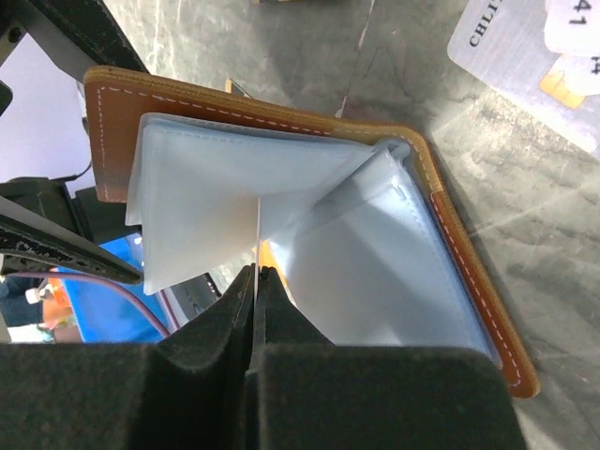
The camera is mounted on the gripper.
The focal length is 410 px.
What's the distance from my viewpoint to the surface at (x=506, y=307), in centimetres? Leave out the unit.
11.1

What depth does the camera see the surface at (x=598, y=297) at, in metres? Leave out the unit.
0.091

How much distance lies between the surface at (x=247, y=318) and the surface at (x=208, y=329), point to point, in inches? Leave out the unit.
0.4

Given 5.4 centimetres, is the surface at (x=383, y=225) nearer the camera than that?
no

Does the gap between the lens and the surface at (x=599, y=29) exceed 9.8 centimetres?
no

